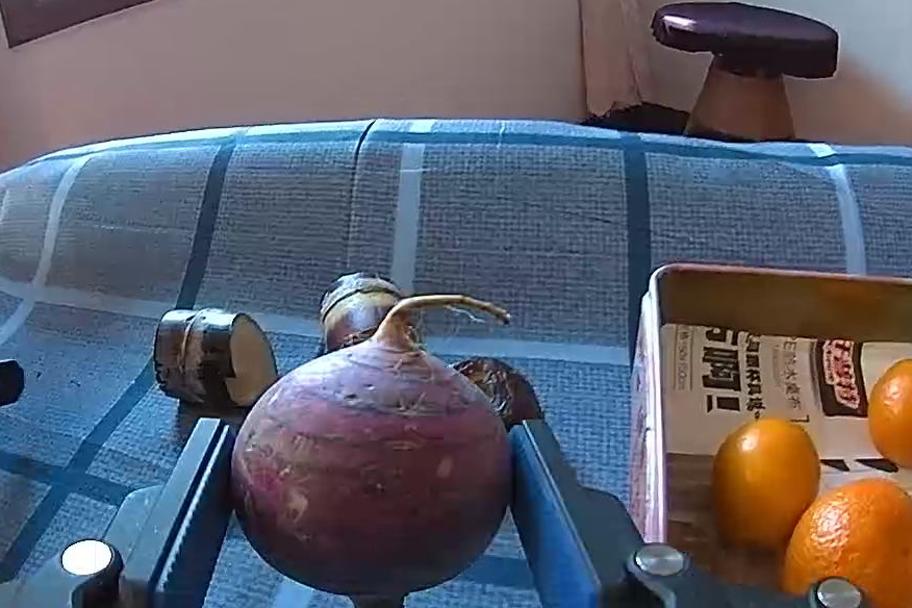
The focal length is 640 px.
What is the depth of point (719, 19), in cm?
156.2
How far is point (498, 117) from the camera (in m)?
1.940
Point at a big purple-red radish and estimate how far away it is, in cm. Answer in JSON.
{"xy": [374, 460], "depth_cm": 9.4}
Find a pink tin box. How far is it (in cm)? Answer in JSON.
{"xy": [767, 300], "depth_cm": 20.7}
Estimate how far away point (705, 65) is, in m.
2.040
